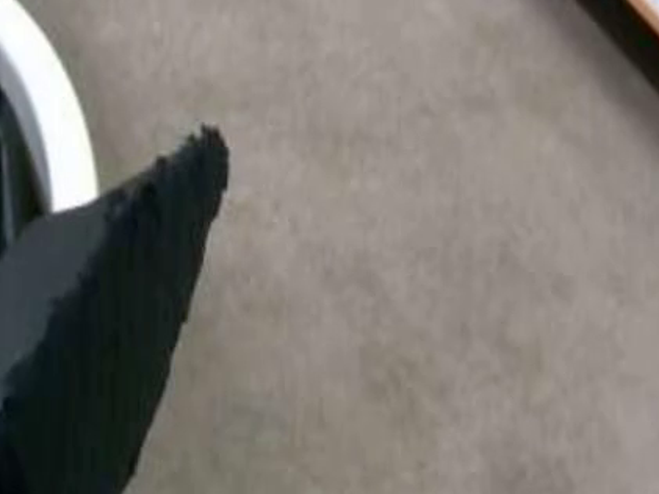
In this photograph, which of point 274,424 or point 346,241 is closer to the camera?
point 274,424

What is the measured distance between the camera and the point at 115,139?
33.72 inches

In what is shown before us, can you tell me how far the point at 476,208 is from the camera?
99.0 cm

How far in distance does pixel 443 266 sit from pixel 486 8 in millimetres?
571

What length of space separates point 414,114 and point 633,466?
0.464 meters

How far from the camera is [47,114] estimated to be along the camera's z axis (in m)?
0.194

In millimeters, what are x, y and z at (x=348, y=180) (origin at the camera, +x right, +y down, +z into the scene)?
(27, -62, 941)

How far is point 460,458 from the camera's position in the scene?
75.2 centimetres

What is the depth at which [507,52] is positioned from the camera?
1262 millimetres

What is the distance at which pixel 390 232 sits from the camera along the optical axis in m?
0.909

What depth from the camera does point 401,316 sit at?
0.838 meters

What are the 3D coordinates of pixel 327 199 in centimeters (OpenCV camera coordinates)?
(0.2, -4.3, 90.6)

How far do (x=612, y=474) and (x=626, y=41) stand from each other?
2.931 ft

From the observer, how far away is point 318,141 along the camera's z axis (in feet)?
3.171

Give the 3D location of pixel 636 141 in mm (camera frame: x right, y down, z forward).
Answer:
(529, -135, 1240)

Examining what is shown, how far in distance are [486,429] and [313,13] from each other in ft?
1.843

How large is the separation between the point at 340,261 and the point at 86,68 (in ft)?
1.074

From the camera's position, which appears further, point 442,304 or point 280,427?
point 442,304

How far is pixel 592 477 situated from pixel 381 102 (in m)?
0.480

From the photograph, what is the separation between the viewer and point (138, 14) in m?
0.993
